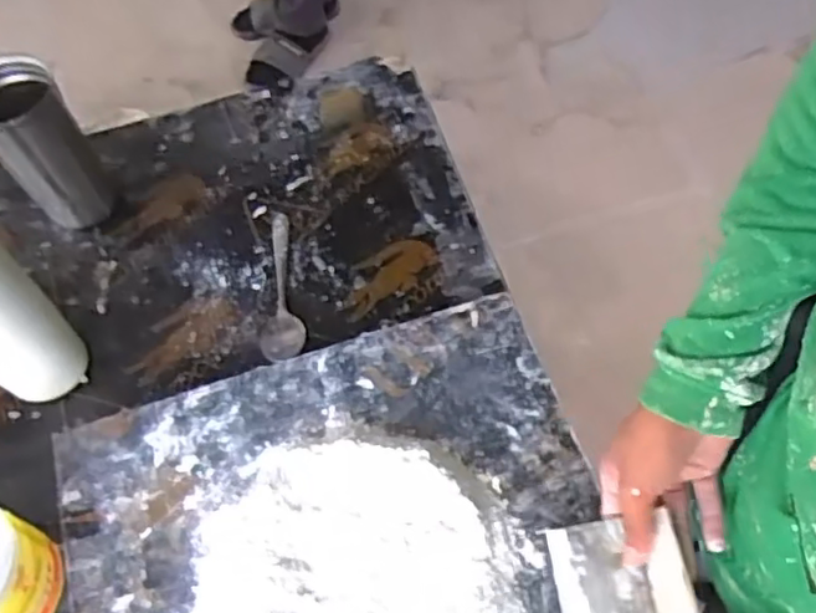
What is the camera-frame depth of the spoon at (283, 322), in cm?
71.0
